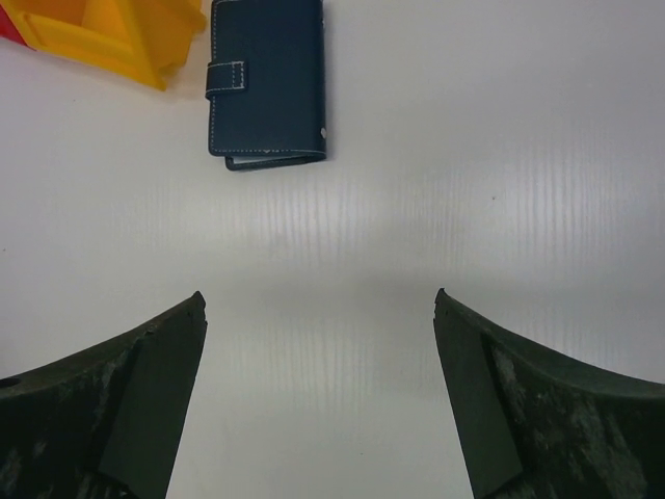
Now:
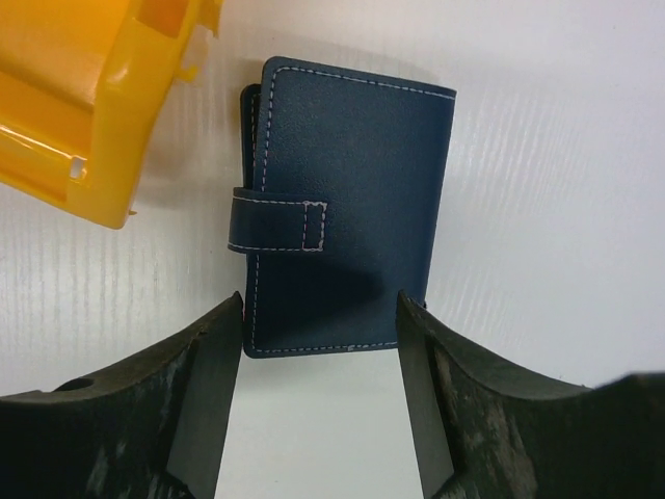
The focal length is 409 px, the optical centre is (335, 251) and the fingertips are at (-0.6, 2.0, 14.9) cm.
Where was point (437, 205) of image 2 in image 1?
[323, 61]
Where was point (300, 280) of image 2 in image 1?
[236, 108]
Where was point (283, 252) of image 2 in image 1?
[224, 91]
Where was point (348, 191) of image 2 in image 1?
[260, 55]
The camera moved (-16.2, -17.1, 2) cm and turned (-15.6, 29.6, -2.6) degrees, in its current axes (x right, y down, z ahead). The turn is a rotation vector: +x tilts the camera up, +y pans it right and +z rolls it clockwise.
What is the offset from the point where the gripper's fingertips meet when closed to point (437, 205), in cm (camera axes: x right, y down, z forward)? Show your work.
Match in image 1: (323, 61)
Lens distortion: small
Without the rotation = (323, 61) rotated by (15.6, -29.6, 2.6) degrees = (71, -163)
Disparity in y = -163 - 205 = -368 px
Pixels from centre = -163 - 251 = -414 px
Depth = (focal length * move down - pixels from centre * move ahead) / disparity = (409 * (-17.1) - (-414) * 2) / (-368) = (-6993.9 - (-828)) / (-368) = -6165.9 / (-368) = 16.8 cm
Right of the camera = (x - centre x) * depth / focal length = (437 - 335) * 16.8 / 409 = 4.2 cm
Down from the camera = (y - centre y) * depth / focal length = (205 - 251) * 16.8 / 409 = -1.9 cm
Offset = (right, down, depth) - fingertips = (4.2, -1.9, 16.8) - (-0.6, 2.0, 14.9) = (4.8, -3.9, 1.9) cm
Would the fingertips close on that exact spot? no
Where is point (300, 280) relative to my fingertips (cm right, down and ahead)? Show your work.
Match in image 1: (236, 108)
Lens distortion: small
Without the rotation = (236, 108) rotated by (15.6, -29.6, 2.6) degrees = (-90, -138)
Disparity in y = -138 - 280 = -418 px
Pixels from centre = -138 - 251 = -389 px
Depth = (focal length * move down - pixels from centre * move ahead) / disparity = (409 * (-17.1) - (-389) * 2) / (-418) = (-6993.9 - (-778)) / (-418) = -6215.9 / (-418) = 14.9 cm
Right of the camera = (x - centre x) * depth / focal length = (300 - 335) * 14.9 / 409 = -1.3 cm
Down from the camera = (y - centre y) * depth / focal length = (280 - 251) * 14.9 / 409 = 1.1 cm
Offset = (right, down, depth) - fingertips = (-1.3, 1.1, 14.9) - (-0.6, 2.0, 14.9) = (-0.7, -0.9, 0.0) cm
Would the fingertips close on that exact spot? maybe
